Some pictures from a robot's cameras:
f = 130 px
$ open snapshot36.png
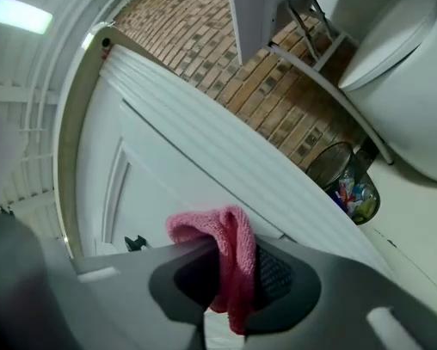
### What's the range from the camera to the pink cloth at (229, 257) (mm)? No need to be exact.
87

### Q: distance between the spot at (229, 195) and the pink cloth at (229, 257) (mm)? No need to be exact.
49

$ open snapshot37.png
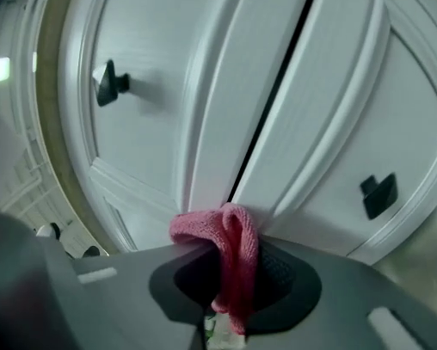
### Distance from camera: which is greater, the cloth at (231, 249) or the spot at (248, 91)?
cloth at (231, 249)

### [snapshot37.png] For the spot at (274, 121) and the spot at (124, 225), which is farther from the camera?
spot at (124, 225)

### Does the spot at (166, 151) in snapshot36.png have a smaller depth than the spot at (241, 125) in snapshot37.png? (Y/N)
N.

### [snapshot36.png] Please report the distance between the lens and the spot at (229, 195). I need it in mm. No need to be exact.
111

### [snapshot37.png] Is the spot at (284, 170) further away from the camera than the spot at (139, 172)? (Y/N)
N.

